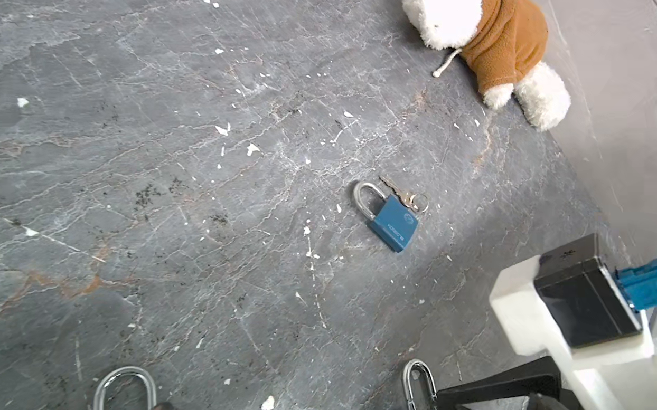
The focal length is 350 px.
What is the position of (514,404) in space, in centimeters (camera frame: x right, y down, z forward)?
(16.0, 16.0, 28.4)

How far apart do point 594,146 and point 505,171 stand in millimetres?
250

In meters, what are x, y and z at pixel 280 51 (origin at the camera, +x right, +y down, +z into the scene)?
(-0.043, -0.134, 0.345)

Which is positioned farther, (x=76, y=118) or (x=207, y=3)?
(x=207, y=3)

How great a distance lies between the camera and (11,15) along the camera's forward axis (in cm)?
24.7

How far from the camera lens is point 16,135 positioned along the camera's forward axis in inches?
8.51

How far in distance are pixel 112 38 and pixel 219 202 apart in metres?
0.135

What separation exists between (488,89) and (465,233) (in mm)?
217

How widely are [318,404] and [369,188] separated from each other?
171mm

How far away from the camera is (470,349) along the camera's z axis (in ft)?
0.950

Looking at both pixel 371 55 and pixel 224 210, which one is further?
pixel 371 55

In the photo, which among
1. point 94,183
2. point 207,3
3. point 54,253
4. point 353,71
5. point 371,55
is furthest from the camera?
point 371,55

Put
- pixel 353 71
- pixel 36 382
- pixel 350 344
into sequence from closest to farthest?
pixel 36 382 < pixel 350 344 < pixel 353 71

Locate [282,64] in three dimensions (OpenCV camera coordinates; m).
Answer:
(-0.040, -0.120, 0.339)

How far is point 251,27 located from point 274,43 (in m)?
0.023

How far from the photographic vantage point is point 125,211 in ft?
0.729

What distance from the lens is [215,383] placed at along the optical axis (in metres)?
0.200

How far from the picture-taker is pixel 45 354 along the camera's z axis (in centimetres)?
17.7

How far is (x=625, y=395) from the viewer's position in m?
0.125

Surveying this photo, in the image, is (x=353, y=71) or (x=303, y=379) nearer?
(x=303, y=379)

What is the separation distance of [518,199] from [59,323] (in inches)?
17.61

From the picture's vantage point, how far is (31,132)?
0.722 feet

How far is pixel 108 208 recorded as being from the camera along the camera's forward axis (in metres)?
0.219
